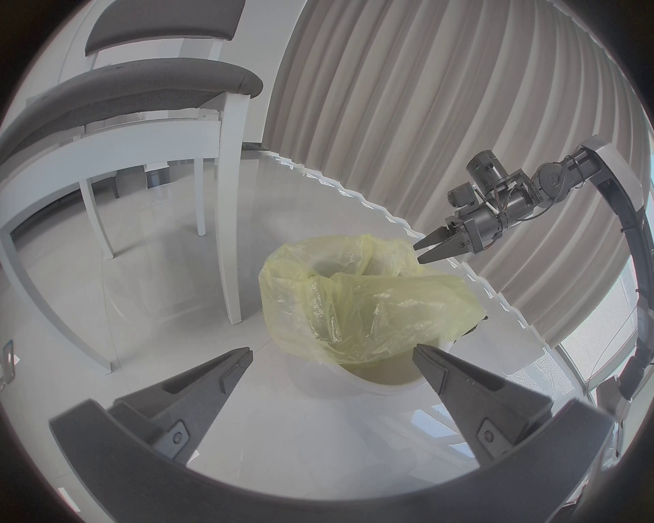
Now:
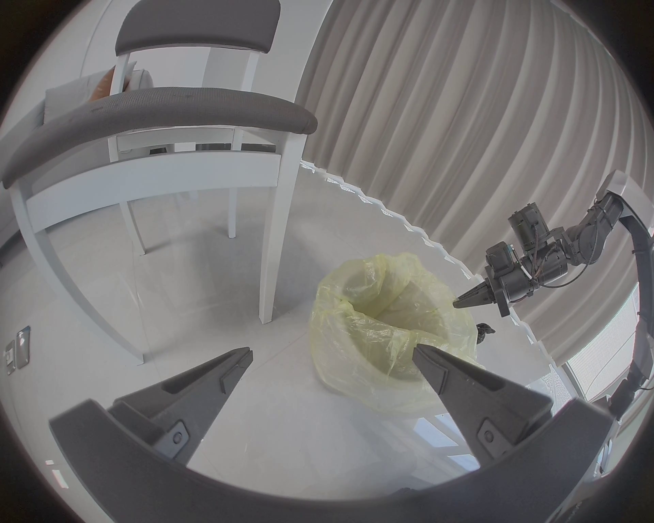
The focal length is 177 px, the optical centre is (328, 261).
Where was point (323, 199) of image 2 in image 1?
[300, 193]
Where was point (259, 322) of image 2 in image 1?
[228, 323]
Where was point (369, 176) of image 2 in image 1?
[348, 168]
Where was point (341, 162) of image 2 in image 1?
[319, 156]
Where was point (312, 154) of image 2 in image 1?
[289, 150]
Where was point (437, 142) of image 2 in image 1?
[416, 130]
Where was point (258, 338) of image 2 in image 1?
[228, 340]
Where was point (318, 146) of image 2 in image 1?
[295, 140]
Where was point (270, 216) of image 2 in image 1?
[218, 195]
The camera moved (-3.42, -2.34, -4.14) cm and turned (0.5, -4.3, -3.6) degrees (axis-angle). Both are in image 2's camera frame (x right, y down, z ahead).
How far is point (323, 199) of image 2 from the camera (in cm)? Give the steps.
Match in image 1: (300, 193)
Lens distortion: small
With the camera's turn undone = (300, 193) rotated by (-0.5, 4.3, 3.6) degrees = (318, 194)
Parallax in x = 318 - 323 = -5 px, too small to triangulate
Estimated depth ≈ 114.7 cm
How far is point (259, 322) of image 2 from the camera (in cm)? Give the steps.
Match in image 1: (228, 323)
Lens distortion: too large to triangulate
Estimated depth ≈ 42.5 cm
